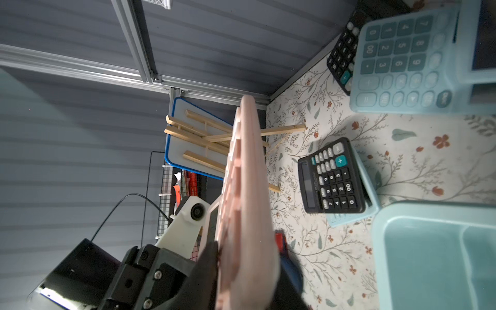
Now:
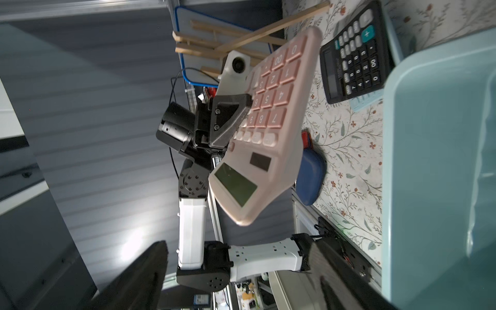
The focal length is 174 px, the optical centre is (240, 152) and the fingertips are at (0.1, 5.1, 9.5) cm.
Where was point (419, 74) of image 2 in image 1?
[406, 223]
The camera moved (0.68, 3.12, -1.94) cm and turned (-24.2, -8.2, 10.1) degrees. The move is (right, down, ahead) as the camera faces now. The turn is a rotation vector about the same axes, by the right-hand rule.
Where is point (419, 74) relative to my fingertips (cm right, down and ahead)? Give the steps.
Same point in image 1: (406, 223)
Lens distortion: small, but non-square pixels can throw off triangulation
Depth ≈ 14.6 cm
Right of the camera ≈ 15.1 cm
Down from the camera ≈ -6.1 cm
From the fingertips = (right, down, depth) − fingertips = (15.1, -6.1, 14.6) − (0.1, 5.1, 9.5) = (15.0, -11.2, 5.1) cm
Would the fingertips close on that exact spot? no
